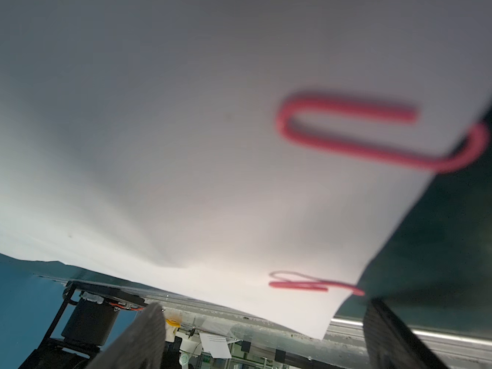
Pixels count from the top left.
Question: how far is the red paperclip at column 316, row 284 away from the gripper tips
Use centimetres. Answer in JSON.
Answer: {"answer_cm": 2.5}

